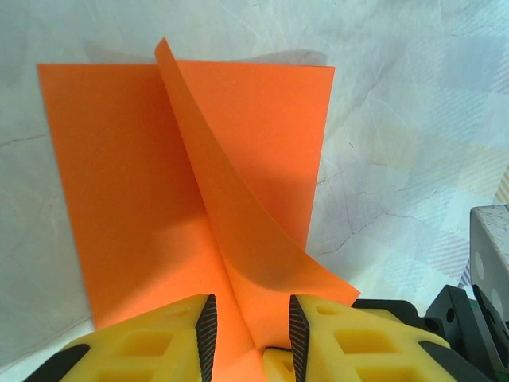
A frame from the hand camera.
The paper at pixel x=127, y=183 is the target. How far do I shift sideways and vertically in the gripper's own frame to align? It's 3.3 centimetres left and 3.8 centimetres up in the gripper's frame.
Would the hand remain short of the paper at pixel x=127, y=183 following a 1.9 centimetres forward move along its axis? no
